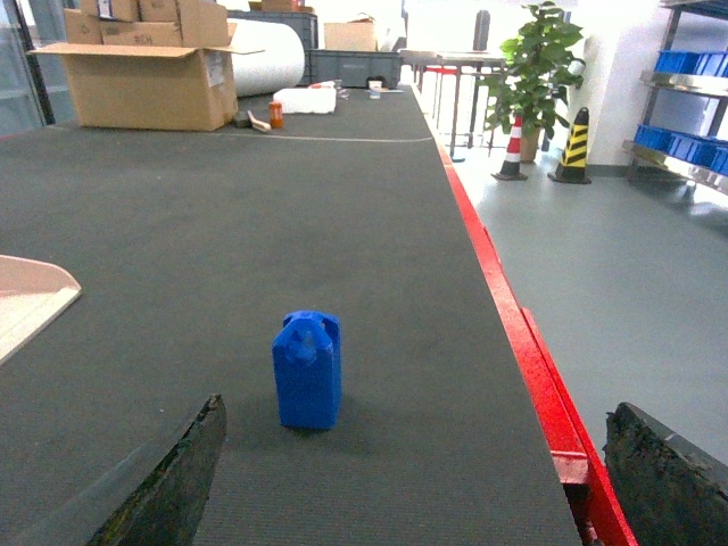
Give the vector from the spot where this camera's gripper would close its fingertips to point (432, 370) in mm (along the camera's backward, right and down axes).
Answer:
(-337, 49, 62)

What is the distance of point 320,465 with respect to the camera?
0.34 metres

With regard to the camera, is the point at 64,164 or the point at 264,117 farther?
the point at 264,117

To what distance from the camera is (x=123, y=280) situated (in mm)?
593

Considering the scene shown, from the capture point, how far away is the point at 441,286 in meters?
0.60

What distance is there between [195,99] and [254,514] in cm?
142.9

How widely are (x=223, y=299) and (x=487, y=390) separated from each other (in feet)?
1.07

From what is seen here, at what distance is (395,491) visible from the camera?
0.32m

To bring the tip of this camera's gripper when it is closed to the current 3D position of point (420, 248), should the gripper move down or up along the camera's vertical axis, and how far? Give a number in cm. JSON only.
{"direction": "up", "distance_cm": 7.5}

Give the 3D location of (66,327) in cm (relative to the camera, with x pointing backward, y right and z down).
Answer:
(-49.5, -33.5, 4.9)

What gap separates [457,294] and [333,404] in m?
0.27

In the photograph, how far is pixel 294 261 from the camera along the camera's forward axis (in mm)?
655

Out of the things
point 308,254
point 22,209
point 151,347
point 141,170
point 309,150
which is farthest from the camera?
point 309,150

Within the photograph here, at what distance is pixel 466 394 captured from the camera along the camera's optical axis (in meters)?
0.41

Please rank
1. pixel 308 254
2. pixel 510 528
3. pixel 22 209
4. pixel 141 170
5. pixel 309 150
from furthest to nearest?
pixel 309 150 > pixel 141 170 > pixel 22 209 > pixel 308 254 > pixel 510 528

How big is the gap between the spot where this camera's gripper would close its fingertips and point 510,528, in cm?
25.0

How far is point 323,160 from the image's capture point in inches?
46.59

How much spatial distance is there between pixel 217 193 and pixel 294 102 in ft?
3.60

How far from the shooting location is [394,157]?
122.9cm

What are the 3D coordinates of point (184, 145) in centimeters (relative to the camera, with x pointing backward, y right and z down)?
(-130.4, -54.0, -39.6)

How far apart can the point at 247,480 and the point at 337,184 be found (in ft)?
2.51

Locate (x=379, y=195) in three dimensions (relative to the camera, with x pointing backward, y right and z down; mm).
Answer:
(-945, 14, -181)

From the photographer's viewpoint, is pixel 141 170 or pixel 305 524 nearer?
pixel 305 524

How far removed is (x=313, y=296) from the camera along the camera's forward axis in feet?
1.85

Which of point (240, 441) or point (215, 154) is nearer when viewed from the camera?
point (240, 441)

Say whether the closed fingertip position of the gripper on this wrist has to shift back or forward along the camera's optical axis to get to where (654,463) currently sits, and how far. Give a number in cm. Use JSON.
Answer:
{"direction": "back", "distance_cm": 1.9}

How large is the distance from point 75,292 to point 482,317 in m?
0.48
